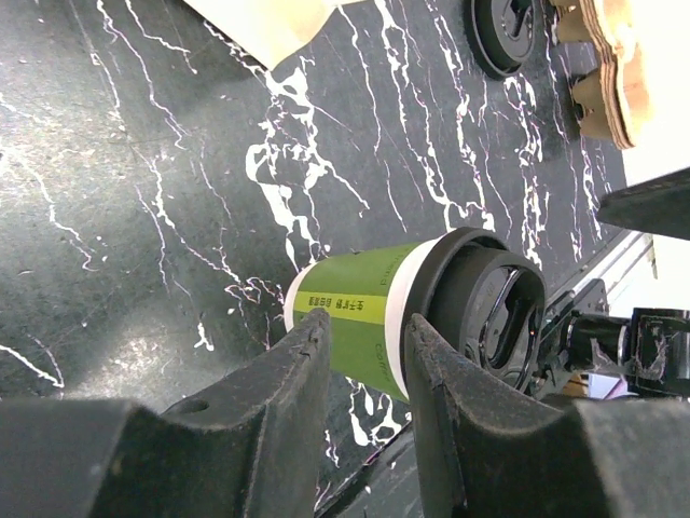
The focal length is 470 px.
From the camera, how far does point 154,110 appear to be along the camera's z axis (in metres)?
0.226

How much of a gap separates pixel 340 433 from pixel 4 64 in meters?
0.253

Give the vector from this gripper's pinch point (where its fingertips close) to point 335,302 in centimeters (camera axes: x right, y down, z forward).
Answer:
(-1.1, 0.1, 7.2)

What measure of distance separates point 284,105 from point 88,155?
0.352 ft

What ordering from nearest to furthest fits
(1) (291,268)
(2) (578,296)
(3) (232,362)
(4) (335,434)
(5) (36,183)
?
(5) (36,183) → (3) (232,362) → (1) (291,268) → (4) (335,434) → (2) (578,296)

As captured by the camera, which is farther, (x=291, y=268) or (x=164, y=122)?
(x=291, y=268)

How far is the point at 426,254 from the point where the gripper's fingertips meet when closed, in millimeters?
52

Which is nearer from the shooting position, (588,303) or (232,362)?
(232,362)

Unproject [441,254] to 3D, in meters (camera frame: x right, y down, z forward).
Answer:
(0.038, -0.002, 0.182)

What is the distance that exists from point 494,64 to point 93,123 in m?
0.322

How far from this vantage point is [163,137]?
0.228 meters

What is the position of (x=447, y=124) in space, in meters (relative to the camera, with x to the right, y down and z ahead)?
(0.082, -0.106, 0.365)

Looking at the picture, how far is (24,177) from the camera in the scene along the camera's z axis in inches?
7.62

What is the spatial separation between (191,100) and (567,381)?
457 mm

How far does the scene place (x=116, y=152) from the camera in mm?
215

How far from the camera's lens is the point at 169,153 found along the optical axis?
0.754ft

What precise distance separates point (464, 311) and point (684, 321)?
0.334 meters

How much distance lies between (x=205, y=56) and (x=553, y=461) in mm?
252

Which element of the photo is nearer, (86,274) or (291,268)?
(86,274)

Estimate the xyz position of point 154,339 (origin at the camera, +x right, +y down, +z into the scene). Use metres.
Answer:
(-0.090, 0.038, 0.226)

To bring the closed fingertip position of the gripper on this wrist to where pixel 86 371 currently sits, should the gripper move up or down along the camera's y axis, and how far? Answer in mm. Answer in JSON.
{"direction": "down", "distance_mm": 30}

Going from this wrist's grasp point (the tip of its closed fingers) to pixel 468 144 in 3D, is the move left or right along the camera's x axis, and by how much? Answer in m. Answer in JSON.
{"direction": "right", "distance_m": 0.096}

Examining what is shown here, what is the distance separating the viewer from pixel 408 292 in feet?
0.593

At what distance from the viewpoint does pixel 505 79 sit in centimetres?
41.7

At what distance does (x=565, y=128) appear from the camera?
49.4 centimetres

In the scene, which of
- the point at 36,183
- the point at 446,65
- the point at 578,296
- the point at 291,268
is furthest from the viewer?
the point at 578,296

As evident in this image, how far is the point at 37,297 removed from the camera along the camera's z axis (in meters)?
0.196
